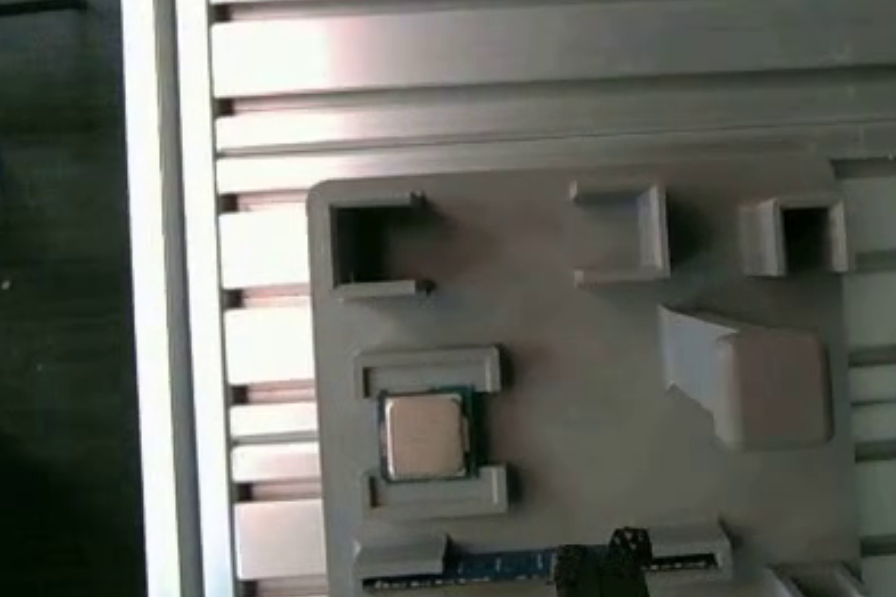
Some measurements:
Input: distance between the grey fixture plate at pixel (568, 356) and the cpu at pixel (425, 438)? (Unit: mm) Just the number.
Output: 66
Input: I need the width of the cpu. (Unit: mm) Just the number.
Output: 34
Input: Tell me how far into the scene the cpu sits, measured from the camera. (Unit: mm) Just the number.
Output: 354
